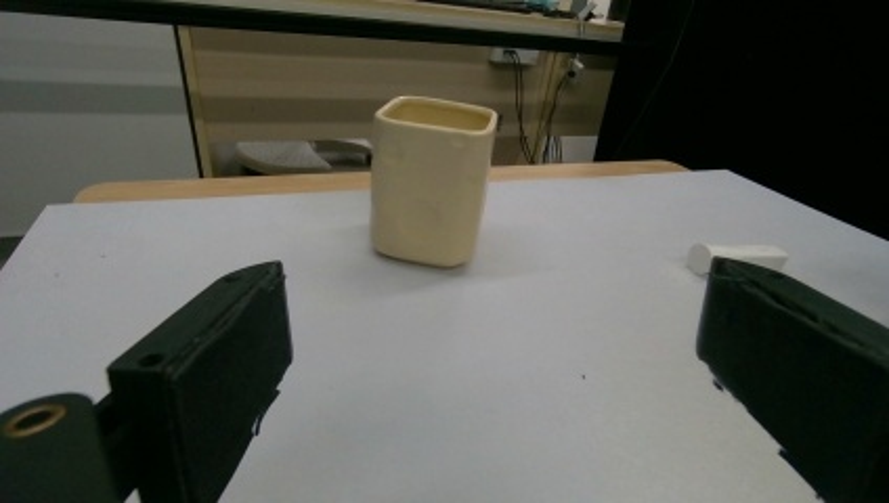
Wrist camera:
What's the minimum gripper opening that fits around the cup?
(A) 15 centimeters
(B) 8 centimeters
(C) 29 centimeters
B

From end to end, how long is the cup?
(A) 28 centimeters
(B) 62 centimeters
(C) 13 centimeters
(D) 134 centimeters
C

What's the camera's distance to the cup?
(A) 31 centimeters
(B) 16 centimeters
A

